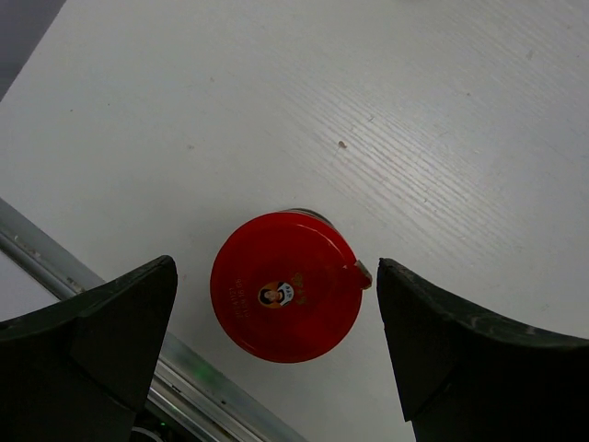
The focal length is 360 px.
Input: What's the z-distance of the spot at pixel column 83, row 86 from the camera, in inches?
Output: Approx. 11.6 in.
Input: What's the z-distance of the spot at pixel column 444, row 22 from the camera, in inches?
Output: Approx. 10.6 in.
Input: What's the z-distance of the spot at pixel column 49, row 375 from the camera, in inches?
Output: Approx. 2.9 in.
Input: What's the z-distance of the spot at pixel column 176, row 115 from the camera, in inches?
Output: Approx. 11.4 in.
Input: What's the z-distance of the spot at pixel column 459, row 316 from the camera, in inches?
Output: Approx. 3.3 in.
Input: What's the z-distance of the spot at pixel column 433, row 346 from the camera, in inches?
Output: Approx. 3.5 in.
